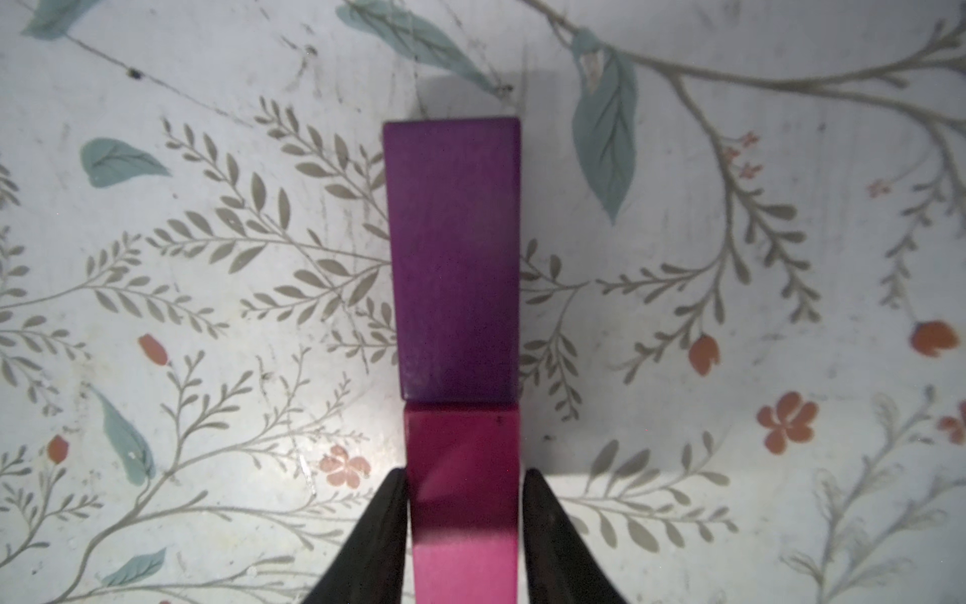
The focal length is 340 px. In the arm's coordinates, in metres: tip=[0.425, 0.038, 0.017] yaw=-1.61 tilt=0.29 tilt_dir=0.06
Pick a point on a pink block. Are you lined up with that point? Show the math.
Pink block: at (464, 444)
Going straight down, the gripper lands at: (469, 489)
Offset right in the image ≈ -0.002 m
Offset up in the image ≈ 0.018 m
Image right, in the arm's axes = (cos(yaw), sin(yaw)) = (cos(-1.61), sin(-1.61)) = (-0.039, -0.999)
Image up, in the arm's axes = (-sin(yaw), cos(yaw)) = (0.999, -0.039)
Move = offset right * image right + offset up * image up = -0.002 * (-0.039, -0.999) + 0.018 * (0.999, -0.039) = (0.018, 0.001) m
Goal = tip + move = (0.425, 0.038) + (0.018, 0.001) = (0.443, 0.039) m
Length of the move = sqrt(0.018^2 + 0.001^2) = 0.018 m
Lined up (within 0.02 m)? 0.018 < 0.02, so yes
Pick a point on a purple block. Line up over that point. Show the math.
Purple block: at (454, 262)
Going straight down, the gripper lands at: (469, 489)
Offset right in the image ≈ -0.003 m
Offset up in the image ≈ 0.060 m
Image right, in the arm's axes = (cos(yaw), sin(yaw)) = (cos(-1.61), sin(-1.61)) = (-0.039, -0.999)
Image up, in the arm's axes = (-sin(yaw), cos(yaw)) = (0.999, -0.039)
Move = offset right * image right + offset up * image up = -0.003 * (-0.039, -0.999) + 0.060 * (0.999, -0.039) = (0.060, 0.001) m
Goal = tip + move = (0.425, 0.038) + (0.060, 0.001) = (0.485, 0.039) m
Length of the move = sqrt(0.060^2 + 0.001^2) = 0.060 m
Lined up before the move (within 0.02 m)? 0.060 >= 0.02, so no
